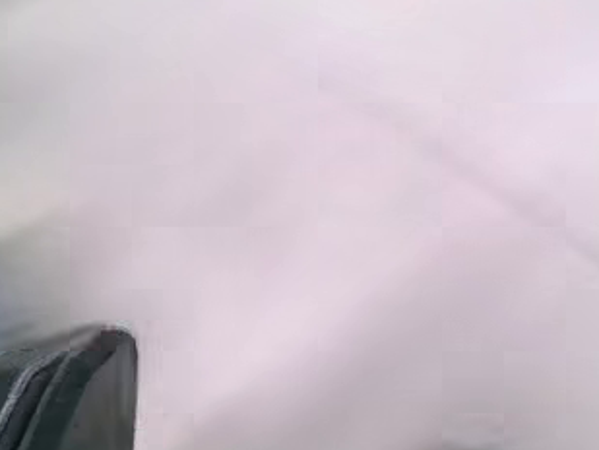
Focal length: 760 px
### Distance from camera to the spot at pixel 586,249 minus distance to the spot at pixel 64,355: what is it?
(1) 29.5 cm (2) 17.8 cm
2

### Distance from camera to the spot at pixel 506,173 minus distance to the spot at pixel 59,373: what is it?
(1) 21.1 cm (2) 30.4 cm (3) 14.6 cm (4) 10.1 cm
1

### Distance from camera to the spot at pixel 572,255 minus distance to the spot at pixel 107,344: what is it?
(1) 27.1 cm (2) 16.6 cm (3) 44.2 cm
2

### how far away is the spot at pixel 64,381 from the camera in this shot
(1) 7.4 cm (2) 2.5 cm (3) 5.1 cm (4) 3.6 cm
1

